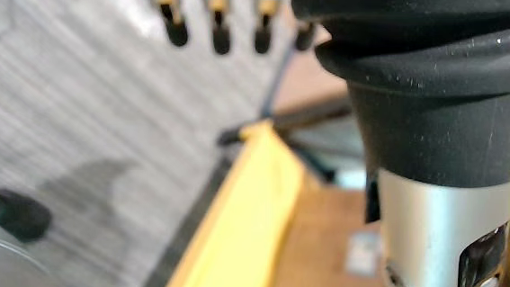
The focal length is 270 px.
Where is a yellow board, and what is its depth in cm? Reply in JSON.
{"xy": [223, 275], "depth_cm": 44.3}
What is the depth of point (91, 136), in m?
0.559
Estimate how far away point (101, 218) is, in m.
0.533
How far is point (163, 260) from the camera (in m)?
0.589
